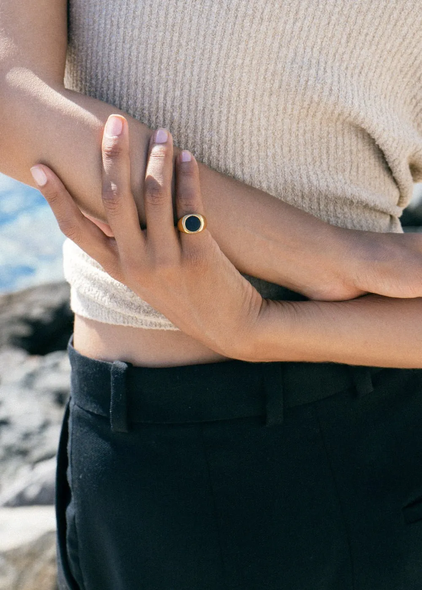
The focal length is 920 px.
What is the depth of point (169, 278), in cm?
65.4
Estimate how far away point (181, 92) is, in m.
0.683
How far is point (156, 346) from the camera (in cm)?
71.7
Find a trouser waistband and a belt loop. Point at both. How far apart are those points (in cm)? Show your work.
Trouser waistband: pixel (206, 389), depth ≈ 69.2 cm
Belt loop: pixel (119, 398), depth ≈ 69.6 cm
Offset across the image ≈ 6.7 cm
Depth offset = 69.6 - 69.2 = 0.4 cm
Total distance = sqrt(offset across the image^2 + depth offset^2) = sqrt(6.7^2 + 0.4^2) = 6.7 cm
